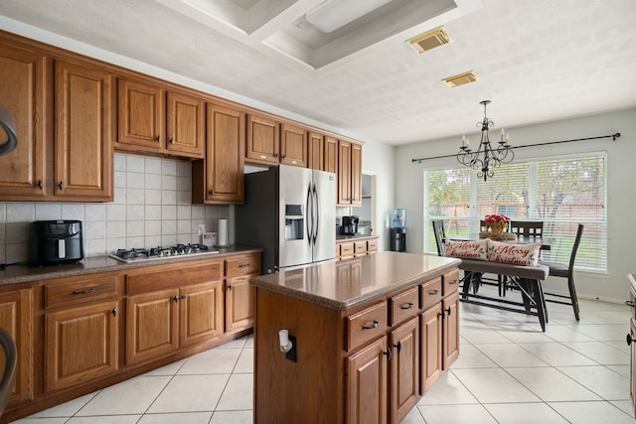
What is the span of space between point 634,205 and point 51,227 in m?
6.22

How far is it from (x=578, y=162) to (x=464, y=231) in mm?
1881

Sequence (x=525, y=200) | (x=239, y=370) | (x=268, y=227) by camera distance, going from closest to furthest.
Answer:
(x=239, y=370) < (x=268, y=227) < (x=525, y=200)

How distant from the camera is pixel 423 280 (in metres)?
1.84

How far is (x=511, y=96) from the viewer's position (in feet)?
11.3

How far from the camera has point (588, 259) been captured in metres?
4.21

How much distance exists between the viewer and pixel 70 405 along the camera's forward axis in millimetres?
1974

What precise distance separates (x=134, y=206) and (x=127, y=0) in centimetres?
160

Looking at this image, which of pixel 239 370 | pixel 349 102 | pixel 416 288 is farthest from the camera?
pixel 349 102

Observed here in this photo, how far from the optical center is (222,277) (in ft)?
9.07

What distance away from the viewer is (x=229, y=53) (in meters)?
2.49

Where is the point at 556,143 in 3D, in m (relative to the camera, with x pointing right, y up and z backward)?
(3.49, 1.00, -4.39)

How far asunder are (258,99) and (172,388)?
2973mm

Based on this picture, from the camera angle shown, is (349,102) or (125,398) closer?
(125,398)

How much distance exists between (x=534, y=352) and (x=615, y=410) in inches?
31.3

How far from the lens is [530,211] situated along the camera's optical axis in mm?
4660

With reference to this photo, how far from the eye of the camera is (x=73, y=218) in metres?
2.39

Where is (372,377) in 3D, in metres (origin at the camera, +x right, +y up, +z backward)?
(0.25, -0.77, -1.40)

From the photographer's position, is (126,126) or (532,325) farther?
(532,325)

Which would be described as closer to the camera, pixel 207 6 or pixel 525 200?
pixel 207 6

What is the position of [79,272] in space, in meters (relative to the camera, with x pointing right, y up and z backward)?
(-1.57, -0.40, -1.98)

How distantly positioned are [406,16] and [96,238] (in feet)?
9.73

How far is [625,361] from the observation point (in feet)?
8.21
